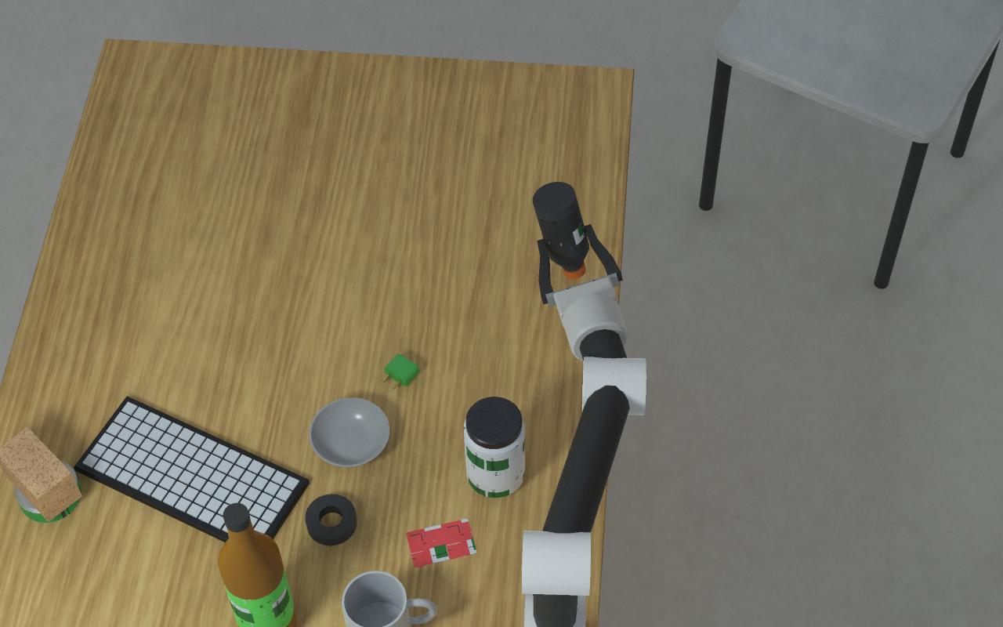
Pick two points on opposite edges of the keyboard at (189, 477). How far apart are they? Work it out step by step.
Real span ≈ 12.9 cm
Opposite edges: (172, 516), (210, 434)
Apparent span = √((210 − 172)² + (516 − 434)²) = 90 px
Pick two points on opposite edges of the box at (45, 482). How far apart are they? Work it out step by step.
Real span ≈ 11.9 cm
Opposite edges: (7, 441), (68, 506)
Apparent span = √((68 − 7)² + (506 − 441)²) = 89 px
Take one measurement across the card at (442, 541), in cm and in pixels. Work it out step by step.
Real span ≈ 8.5 cm
Opposite edges: (410, 550), (471, 535)
Apparent span = √((471 − 410)² + (550 − 535)²) = 63 px
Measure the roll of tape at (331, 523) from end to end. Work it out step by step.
Real span ≈ 7.3 cm
Opposite edges: (325, 494), (336, 544)
Apparent span = √((336 − 325)² + (544 − 494)²) = 51 px
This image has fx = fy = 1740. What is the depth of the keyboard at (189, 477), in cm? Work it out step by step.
Distance = focal length × real span / apparent span = 1740 × 12.9 / 90 = 249.4 cm
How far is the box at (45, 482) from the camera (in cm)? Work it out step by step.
Distance = focal length × real span / apparent span = 1740 × 11.9 / 89 = 232.7 cm
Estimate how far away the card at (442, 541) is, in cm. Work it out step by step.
Distance = focal length × real span / apparent span = 1740 × 8.5 / 63 = 234.8 cm
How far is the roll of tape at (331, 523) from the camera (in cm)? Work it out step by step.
Distance = focal length × real span / apparent span = 1740 × 7.3 / 51 = 249.1 cm
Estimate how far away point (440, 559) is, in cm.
232.1
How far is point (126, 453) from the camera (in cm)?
240.3
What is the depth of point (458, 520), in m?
2.353
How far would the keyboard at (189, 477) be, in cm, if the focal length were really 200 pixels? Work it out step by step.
Distance = focal length × real span / apparent span = 200 × 12.9 / 90 = 28.7 cm
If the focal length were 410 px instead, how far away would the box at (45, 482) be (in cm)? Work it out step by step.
Distance = focal length × real span / apparent span = 410 × 11.9 / 89 = 54.8 cm
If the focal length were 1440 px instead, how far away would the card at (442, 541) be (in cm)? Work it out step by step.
Distance = focal length × real span / apparent span = 1440 × 8.5 / 63 = 194.3 cm
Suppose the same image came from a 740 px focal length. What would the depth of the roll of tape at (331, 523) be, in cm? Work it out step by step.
Distance = focal length × real span / apparent span = 740 × 7.3 / 51 = 105.9 cm
